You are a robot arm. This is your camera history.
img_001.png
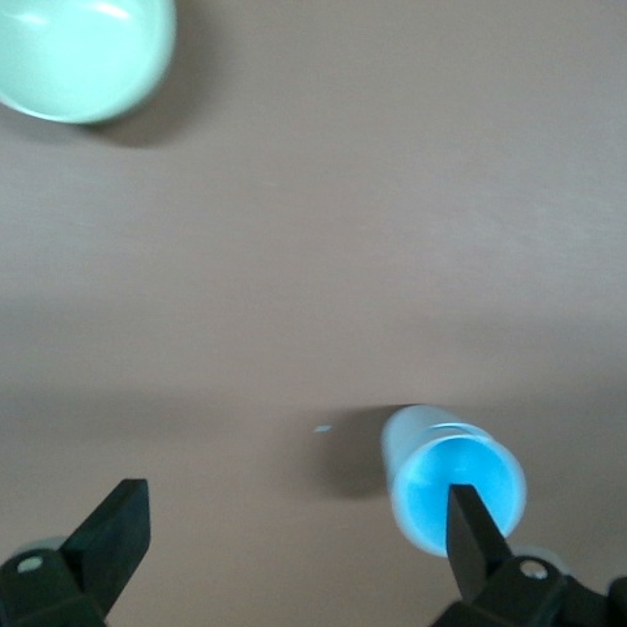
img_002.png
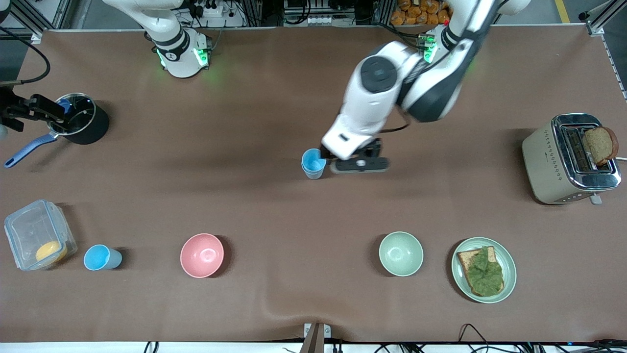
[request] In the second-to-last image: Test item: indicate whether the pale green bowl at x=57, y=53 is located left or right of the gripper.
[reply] Left
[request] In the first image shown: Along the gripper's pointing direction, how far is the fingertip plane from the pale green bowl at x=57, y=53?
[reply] 21.1cm
